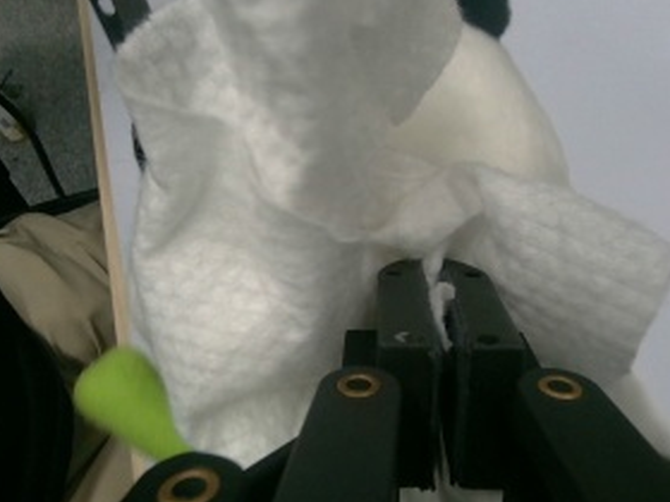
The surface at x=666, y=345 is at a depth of 0.23 metres.
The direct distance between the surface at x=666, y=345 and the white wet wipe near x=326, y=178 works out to 0.21 metres.
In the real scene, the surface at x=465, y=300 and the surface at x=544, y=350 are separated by 0.03 metres, point to point.
